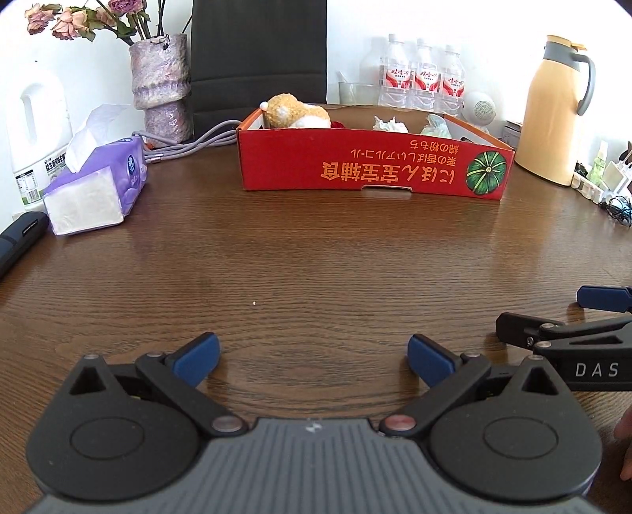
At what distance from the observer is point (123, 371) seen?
8.0 cm

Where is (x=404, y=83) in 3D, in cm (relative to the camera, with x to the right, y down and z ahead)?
(17.9, -36.3, 49.2)

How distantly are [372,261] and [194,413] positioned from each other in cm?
17.7

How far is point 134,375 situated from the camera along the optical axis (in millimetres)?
80

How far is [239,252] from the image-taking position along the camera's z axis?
227 millimetres

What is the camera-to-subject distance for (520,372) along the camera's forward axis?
0.071 m

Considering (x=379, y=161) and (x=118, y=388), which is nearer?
(x=118, y=388)

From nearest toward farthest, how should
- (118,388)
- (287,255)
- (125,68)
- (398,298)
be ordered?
(118,388), (398,298), (287,255), (125,68)

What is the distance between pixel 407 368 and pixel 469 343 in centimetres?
4.6

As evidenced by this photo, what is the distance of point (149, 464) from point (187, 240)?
0.222 meters

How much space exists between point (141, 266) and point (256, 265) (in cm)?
9.9

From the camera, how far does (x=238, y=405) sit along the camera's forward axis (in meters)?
0.128

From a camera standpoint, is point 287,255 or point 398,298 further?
point 287,255

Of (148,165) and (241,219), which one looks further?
(148,165)

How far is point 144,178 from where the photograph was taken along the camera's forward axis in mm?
341

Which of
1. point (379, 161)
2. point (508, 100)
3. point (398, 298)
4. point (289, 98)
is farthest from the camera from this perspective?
point (508, 100)

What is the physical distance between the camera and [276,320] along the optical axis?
0.173m

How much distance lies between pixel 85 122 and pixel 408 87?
55.9 cm

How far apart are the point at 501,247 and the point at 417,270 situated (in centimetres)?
10.5

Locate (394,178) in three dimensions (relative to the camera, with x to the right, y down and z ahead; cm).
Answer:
(8.7, -9.4, 30.8)

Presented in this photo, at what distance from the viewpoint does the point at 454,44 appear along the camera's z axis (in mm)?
464

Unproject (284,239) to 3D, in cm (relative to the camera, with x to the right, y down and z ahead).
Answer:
(-2.5, -2.1, 24.1)

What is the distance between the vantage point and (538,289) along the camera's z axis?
19.3 cm
